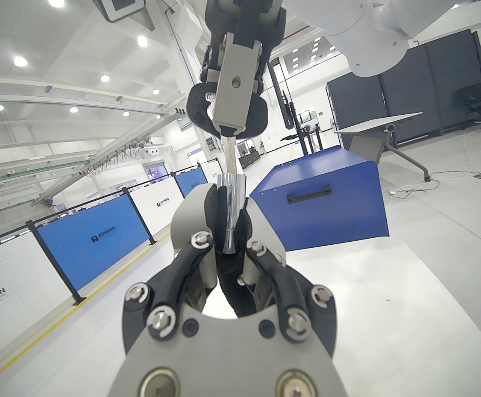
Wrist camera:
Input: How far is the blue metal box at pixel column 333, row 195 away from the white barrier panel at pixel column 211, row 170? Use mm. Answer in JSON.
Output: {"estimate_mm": 5823}
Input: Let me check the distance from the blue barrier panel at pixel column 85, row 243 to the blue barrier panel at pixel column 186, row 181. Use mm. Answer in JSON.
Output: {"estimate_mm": 2807}
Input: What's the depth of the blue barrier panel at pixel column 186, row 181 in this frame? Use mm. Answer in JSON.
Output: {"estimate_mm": 5009}
